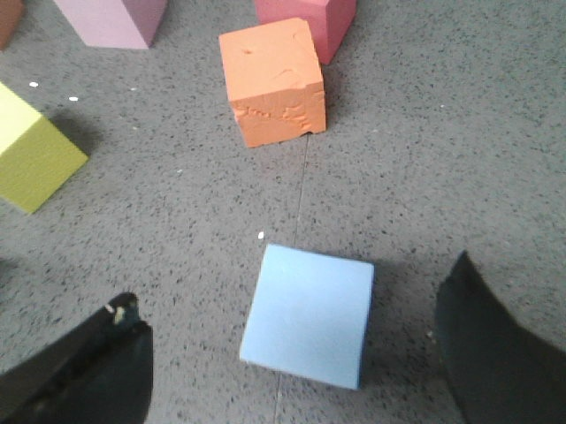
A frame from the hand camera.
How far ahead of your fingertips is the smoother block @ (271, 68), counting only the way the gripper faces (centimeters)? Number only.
20.2
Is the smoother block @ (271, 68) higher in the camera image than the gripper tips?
yes
